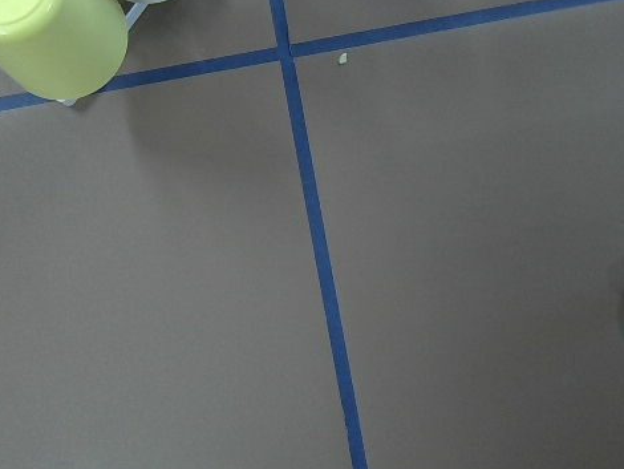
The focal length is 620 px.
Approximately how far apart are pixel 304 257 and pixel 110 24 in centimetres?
19.3

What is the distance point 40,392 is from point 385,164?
283 mm

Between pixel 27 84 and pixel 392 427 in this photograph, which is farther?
pixel 392 427

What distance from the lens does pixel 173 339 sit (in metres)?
0.422

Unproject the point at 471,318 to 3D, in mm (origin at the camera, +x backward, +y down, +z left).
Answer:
(-427, 57, -108)

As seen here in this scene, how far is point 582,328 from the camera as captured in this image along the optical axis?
42.8 centimetres

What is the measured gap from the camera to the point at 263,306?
0.424 meters

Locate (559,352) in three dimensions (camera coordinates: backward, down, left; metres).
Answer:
(-0.428, 0.080, -0.167)

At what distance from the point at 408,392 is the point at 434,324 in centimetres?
4.9

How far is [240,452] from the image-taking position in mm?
422

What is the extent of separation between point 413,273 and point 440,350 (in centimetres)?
5.5

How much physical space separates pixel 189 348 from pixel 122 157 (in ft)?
0.458

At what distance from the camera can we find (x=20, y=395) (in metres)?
0.420

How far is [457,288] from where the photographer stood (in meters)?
0.427

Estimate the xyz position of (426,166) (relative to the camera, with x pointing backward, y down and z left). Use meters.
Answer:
(-0.428, -0.047, -0.079)

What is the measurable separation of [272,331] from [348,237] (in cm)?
8.3

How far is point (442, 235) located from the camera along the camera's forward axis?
427 mm

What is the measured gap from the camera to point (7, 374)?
42.0cm

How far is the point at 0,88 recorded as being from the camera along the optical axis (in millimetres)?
422

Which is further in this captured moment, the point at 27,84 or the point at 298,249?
the point at 298,249
